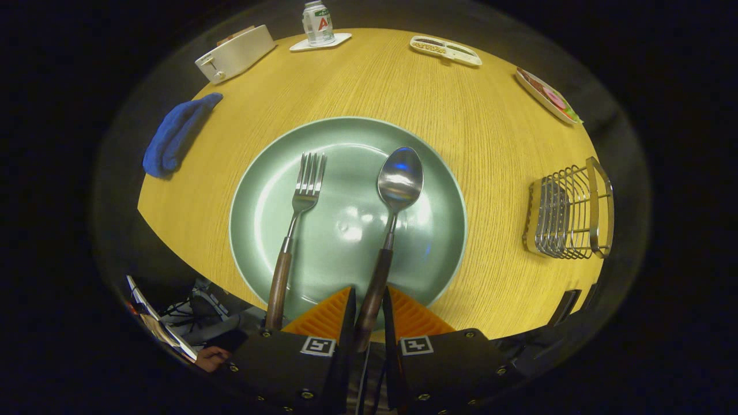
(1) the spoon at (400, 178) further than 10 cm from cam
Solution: Yep
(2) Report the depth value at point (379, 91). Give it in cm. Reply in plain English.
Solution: Seen from the camera, point (379, 91) lies at a depth of 21.0 cm.
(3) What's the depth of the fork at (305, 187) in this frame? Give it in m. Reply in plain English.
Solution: Along the camera's viewing axis, the fork at (305, 187) is 0.169 m out.
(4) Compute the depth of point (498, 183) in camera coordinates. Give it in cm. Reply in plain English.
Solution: Point (498, 183) is at a depth of 18.2 cm.
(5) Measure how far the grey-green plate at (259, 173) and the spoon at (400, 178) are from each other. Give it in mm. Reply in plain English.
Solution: The segment joining the grey-green plate at (259, 173) and the spoon at (400, 178) has a length of 134 mm.
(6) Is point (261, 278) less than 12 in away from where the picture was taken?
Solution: Yep
